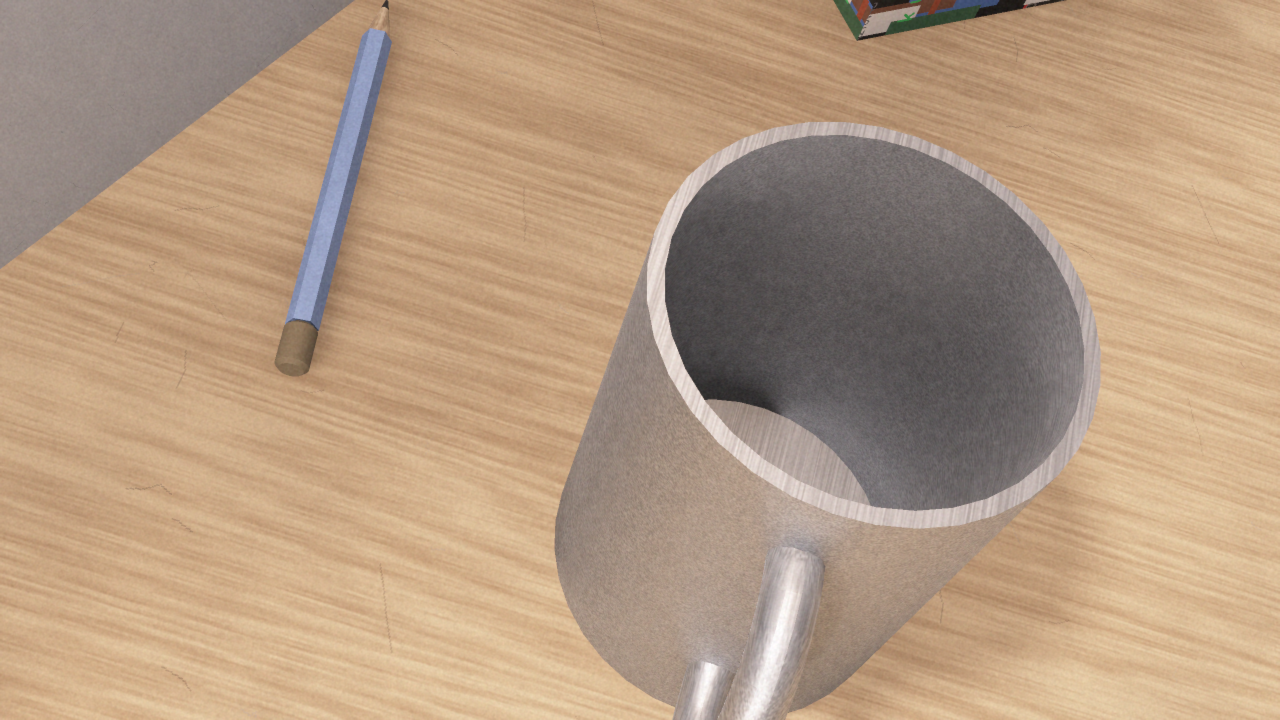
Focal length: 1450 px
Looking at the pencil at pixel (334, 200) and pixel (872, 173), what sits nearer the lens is pixel (872, 173).
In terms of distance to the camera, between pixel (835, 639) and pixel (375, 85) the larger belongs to pixel (375, 85).
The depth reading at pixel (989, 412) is 29 cm.
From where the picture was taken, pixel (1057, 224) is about 40 cm away.
